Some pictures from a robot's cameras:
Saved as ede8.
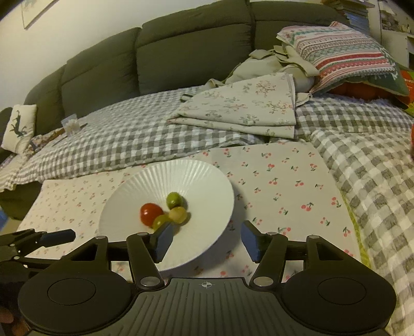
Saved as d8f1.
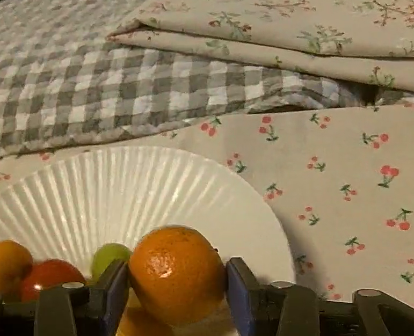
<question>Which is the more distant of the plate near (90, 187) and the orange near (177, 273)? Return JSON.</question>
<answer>{"answer": "plate"}</answer>
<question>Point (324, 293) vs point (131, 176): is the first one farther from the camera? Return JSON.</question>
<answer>{"answer": false}</answer>
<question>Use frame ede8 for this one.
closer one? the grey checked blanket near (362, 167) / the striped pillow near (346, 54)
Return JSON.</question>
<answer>{"answer": "grey checked blanket"}</answer>
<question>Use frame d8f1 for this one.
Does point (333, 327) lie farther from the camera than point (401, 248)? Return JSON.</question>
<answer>{"answer": false}</answer>
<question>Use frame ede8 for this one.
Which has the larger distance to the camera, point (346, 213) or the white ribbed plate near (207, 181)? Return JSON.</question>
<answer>{"answer": "white ribbed plate near (207, 181)"}</answer>
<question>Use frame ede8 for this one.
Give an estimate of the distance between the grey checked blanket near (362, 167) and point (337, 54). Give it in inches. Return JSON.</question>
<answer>{"answer_in": 14.5}</answer>
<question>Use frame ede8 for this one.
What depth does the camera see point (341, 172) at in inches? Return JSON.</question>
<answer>{"answer_in": 9.7}</answer>
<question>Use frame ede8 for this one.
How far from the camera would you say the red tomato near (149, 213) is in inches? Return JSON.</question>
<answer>{"answer_in": 10.9}</answer>
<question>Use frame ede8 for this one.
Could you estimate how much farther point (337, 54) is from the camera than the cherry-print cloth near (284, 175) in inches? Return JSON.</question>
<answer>{"answer_in": 2.0}</answer>
